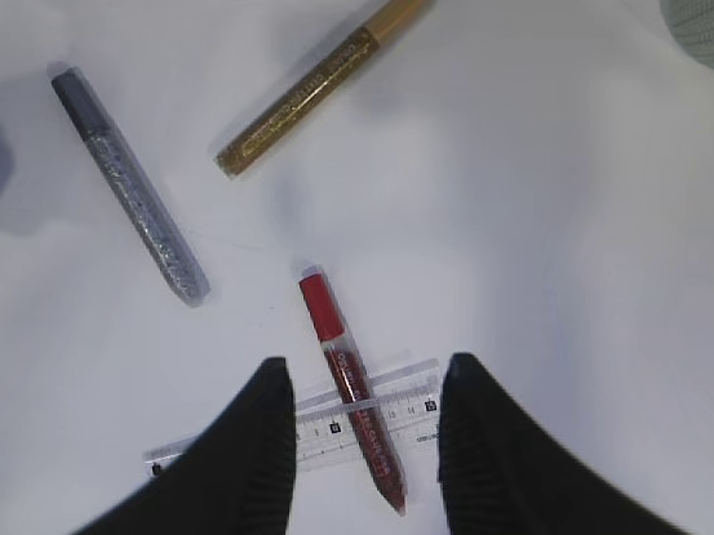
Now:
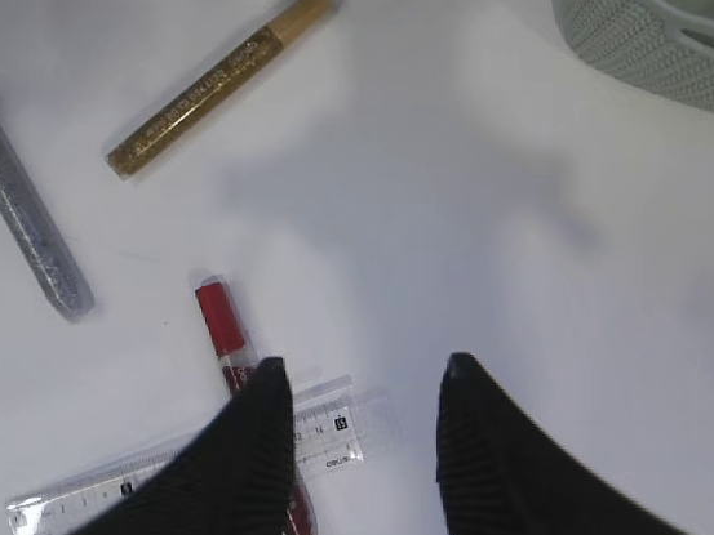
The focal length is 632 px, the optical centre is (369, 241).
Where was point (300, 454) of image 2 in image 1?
[393, 430]
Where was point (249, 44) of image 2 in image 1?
[347, 47]
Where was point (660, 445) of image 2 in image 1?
out of view
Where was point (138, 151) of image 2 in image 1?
[245, 152]
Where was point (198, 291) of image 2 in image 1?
[301, 283]
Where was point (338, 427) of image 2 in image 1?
[428, 408]
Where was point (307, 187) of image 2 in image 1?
[401, 185]
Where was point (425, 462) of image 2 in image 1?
hidden
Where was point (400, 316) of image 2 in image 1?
[487, 308]
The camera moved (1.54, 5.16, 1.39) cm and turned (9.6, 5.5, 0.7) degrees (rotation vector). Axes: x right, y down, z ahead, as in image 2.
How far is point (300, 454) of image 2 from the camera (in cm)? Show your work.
In image 1: (393, 430)
Lens distortion: small
Corrected for the turn = (393, 430) rotated by (-9.6, -5.5, -0.7) degrees = (335, 553)
Shift in y = 553 - 454 = 99 px
Pixels from centre = 553 - 241 = 312 px
Depth = (focal length * move down - pixels from centre * move ahead) / shift = (632 * 5.16 - 312 * 1.39) / 99 = (3261.12 - 433.68) / 99 = 2827.44 / 99 = 28.6 cm
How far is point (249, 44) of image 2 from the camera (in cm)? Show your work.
In image 1: (347, 47)
Lens distortion: small
Corrected for the turn = (347, 47) rotated by (-9.6, -5.5, -0.7) degrees = (286, 158)
Shift in y = 158 - 44 = 114 px
Pixels from centre = 158 - 241 = -83 px
Depth = (focal length * move down - pixels from centre * move ahead) / shift = (632 * 5.16 - (-83) * 1.39) / 114 = (3261.12 - (-115.37)) / 114 = 3376.49 / 114 = 29.6 cm
